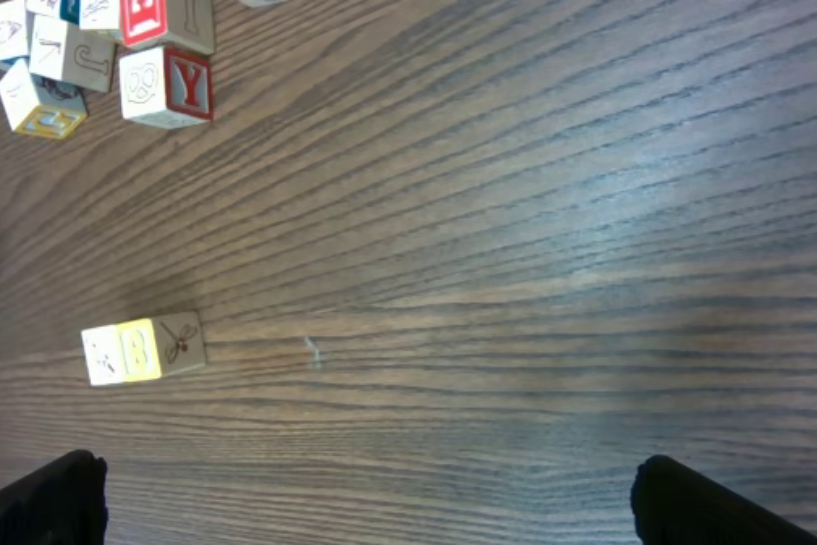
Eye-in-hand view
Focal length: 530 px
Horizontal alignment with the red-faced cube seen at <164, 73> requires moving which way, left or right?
left
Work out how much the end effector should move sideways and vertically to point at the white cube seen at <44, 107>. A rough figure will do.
left: 7 inches, up: 2 inches
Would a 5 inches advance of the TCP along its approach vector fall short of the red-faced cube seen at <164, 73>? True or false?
true
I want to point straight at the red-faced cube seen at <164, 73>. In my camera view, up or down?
up
